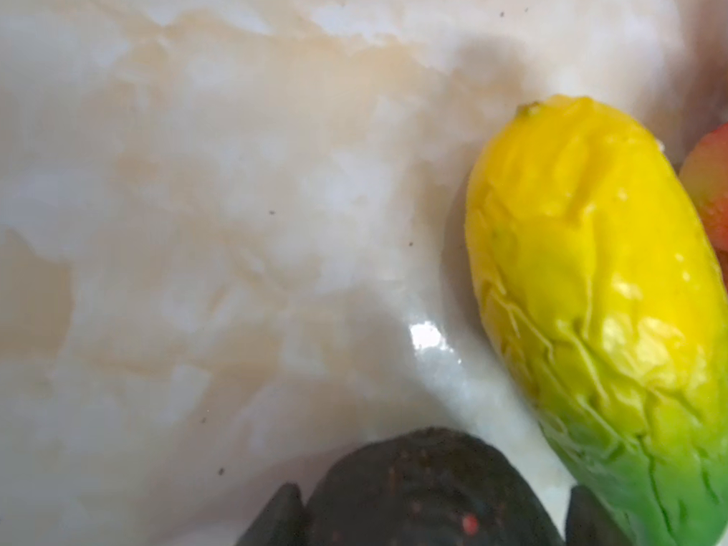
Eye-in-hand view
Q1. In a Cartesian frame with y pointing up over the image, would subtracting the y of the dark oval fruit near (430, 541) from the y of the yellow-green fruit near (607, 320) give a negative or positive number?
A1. positive

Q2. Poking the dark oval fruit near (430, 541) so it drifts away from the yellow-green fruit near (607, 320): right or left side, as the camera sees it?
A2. right

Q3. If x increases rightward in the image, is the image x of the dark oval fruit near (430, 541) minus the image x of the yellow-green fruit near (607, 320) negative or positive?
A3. negative

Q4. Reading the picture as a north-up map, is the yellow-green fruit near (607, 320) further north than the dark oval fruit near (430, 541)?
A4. yes

